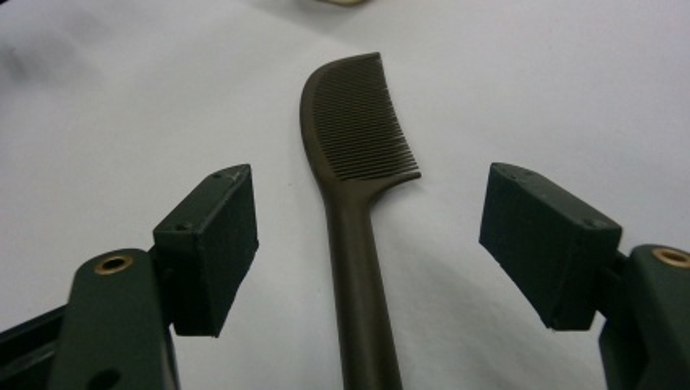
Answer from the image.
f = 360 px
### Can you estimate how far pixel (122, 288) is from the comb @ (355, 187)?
Roughly 10.7 cm.

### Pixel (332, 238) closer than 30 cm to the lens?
Yep.

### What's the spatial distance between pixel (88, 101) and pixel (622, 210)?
Roughly 34.2 cm.

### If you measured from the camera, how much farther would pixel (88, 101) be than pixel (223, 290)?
Roughly 19.2 cm.

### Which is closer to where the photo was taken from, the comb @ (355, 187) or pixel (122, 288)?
Pixel (122, 288).

